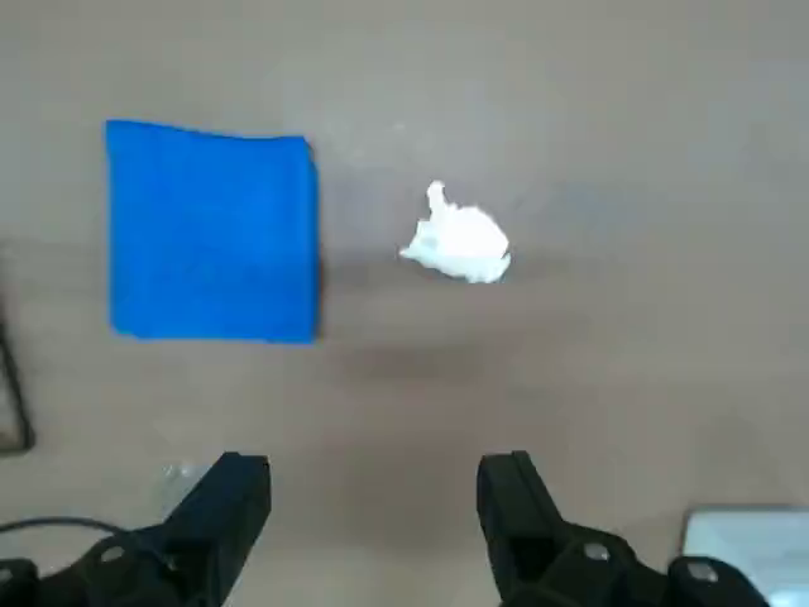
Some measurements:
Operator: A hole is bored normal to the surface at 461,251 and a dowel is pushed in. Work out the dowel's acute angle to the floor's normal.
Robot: About 14°.
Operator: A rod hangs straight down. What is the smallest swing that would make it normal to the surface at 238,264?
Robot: About 1°.
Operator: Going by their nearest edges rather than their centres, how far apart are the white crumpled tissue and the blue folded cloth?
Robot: About 7.4 cm.
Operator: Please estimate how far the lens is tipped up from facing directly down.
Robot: About 12°.
